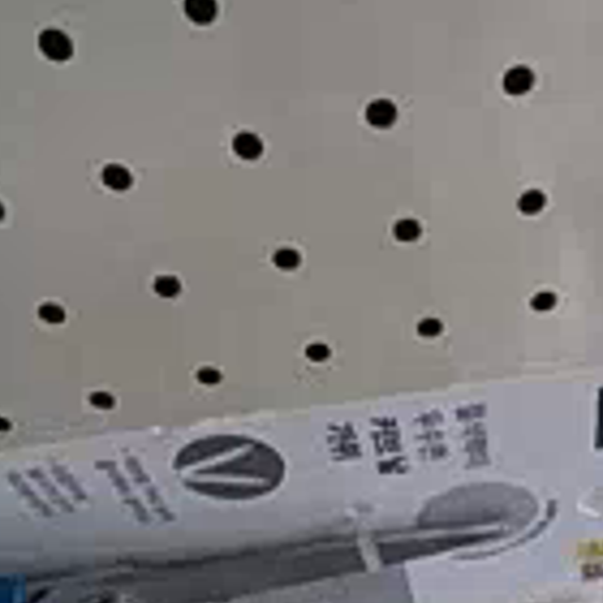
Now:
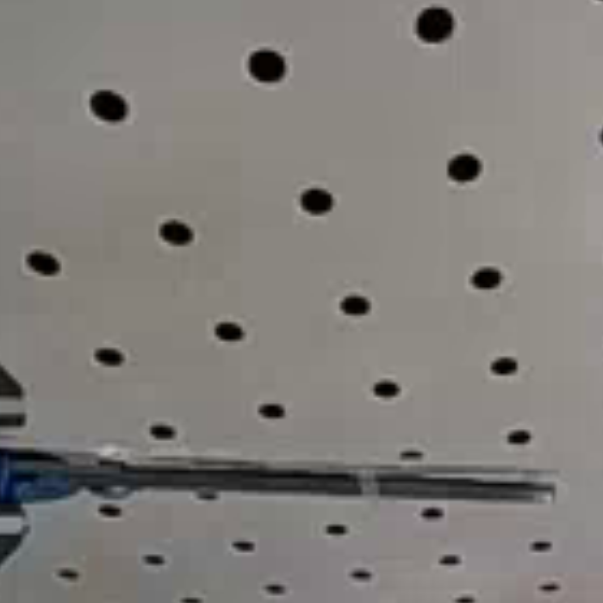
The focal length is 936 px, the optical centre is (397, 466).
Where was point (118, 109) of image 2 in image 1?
[124, 180]
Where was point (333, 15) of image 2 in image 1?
[301, 105]
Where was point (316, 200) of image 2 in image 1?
[286, 258]
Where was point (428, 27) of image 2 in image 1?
[375, 116]
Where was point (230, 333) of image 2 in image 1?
[209, 377]
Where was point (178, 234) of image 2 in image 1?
[168, 287]
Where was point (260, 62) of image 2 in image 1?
[242, 142]
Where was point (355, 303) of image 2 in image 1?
[318, 350]
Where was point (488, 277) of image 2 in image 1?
[431, 326]
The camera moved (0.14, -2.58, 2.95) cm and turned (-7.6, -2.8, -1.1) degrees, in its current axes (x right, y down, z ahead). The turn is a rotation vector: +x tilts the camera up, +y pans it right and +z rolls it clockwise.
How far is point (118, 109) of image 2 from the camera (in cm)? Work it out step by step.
Match in image 1: (124, 180)
Lens distortion: small
Corrected for the turn = (124, 180) rotated by (7.6, 2.8, 1.1) degrees = (167, 37)
Parallax in y = 37 - 109 = -72 px
Pixels from centre = 37 - 466 = -429 px
Depth = (focal length * move down - pixels from centre * move ahead) / parallax = (936 * (-2.58) - (-429) * 2.95) / (-72) = (-2414.88 - (-1265.55)) / (-72) = -1149.33 / (-72) = 16.0 cm
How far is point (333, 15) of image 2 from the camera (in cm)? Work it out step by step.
Match in image 1: (301, 105)
Lens distortion: small
Corrected for the turn = (301, 105) rotated by (7.6, 2.8, 1.1) degrees = (351, -46)
Parallax in y = -46 - 15 = -61 px
Pixels from centre = -46 - 466 = -512 px
Depth = (focal length * move down - pixels from centre * move ahead) / parallax = (936 * (-2.58) - (-512) * 2.95) / (-61) = (-2414.88 - (-1510.4)) / (-61) = -904.48 / (-61) = 14.8 cm
